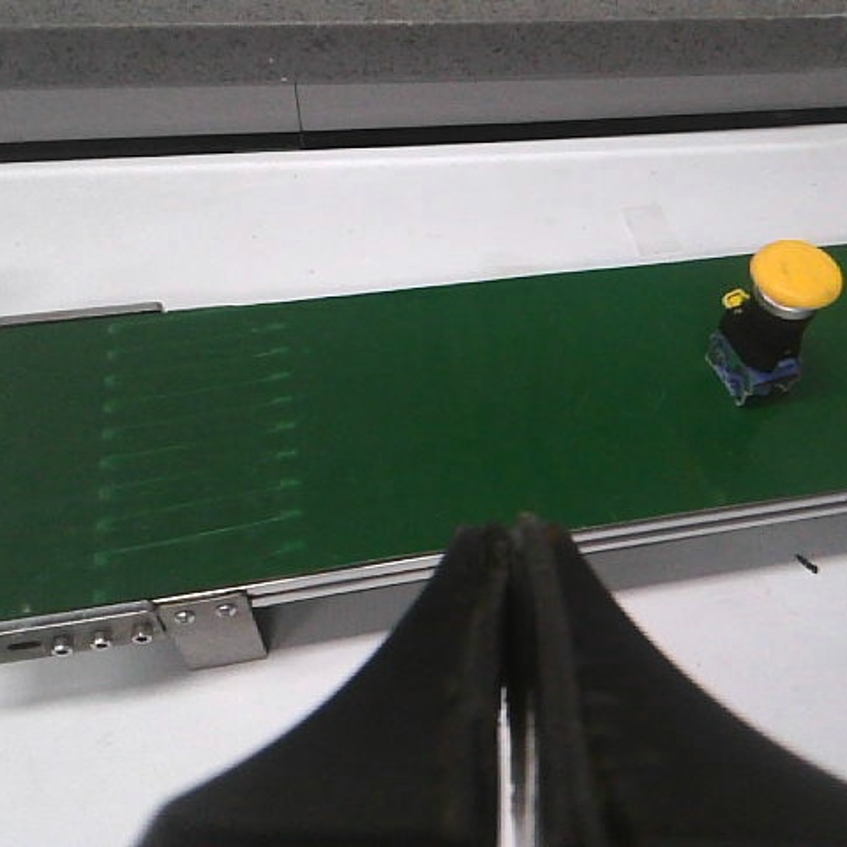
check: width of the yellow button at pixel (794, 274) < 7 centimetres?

Yep.

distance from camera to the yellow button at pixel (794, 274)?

365 millimetres.

